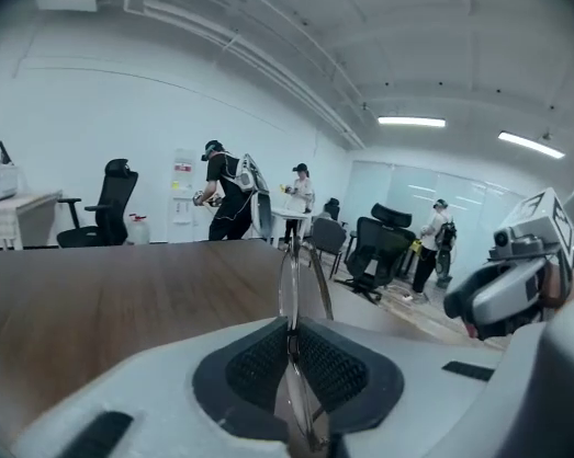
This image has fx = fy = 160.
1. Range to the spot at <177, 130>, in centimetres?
168.1
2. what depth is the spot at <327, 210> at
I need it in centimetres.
421.1
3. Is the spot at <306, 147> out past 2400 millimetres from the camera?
yes
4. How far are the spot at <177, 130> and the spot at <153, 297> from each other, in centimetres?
223.5
